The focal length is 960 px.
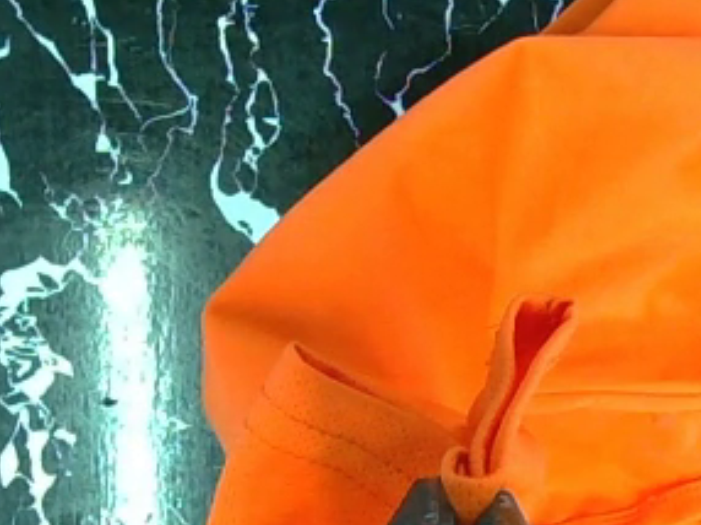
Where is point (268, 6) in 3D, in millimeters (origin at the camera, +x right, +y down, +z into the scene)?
(-27, -89, 354)

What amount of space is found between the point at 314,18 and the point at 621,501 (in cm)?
21.1

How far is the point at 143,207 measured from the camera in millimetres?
357

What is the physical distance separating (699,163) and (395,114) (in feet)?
0.362

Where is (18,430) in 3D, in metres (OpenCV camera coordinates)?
(-0.120, 0.062, 0.362)

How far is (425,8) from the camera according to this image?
355 millimetres

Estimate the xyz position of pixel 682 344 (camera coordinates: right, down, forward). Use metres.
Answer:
(0.120, 0.029, 0.334)

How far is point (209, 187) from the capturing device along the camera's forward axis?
0.358 meters

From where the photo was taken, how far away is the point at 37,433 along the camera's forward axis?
36.2 centimetres

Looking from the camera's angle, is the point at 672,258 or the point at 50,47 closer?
the point at 672,258

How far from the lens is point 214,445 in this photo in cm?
36.4

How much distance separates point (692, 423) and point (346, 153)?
0.162m

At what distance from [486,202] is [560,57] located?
5.0 centimetres

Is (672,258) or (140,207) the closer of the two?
(672,258)

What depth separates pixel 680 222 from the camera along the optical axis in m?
0.323

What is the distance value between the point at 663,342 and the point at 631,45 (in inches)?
4.11

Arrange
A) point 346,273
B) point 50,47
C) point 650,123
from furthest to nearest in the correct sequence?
point 50,47, point 650,123, point 346,273

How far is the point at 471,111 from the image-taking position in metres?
0.297

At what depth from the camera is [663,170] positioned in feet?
1.024

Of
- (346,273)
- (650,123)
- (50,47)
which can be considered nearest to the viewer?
(346,273)

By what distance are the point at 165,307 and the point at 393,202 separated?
0.111 m

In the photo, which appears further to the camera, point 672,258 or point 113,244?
point 113,244

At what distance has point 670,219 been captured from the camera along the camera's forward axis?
0.322 metres
